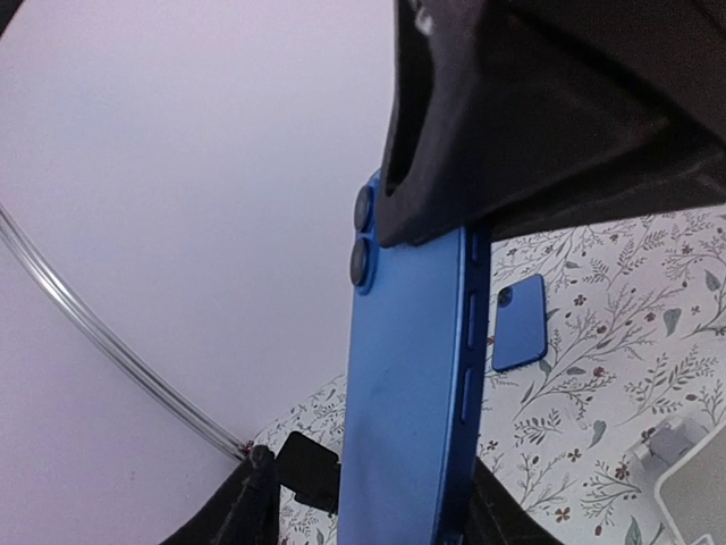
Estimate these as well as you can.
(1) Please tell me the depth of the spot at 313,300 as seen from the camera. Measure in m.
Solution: The camera is 0.644 metres from the spot at 313,300.
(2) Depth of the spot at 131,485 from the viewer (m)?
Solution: It's 0.485 metres away.
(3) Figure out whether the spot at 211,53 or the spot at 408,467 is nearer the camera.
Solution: Looks like the spot at 408,467.
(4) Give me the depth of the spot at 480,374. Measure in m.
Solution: Around 0.070 metres.
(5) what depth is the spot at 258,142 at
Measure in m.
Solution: Its depth is about 0.558 metres.
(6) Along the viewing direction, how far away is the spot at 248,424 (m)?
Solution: Roughly 0.728 metres from the viewpoint.
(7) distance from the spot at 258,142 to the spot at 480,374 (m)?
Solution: Around 0.560 metres.
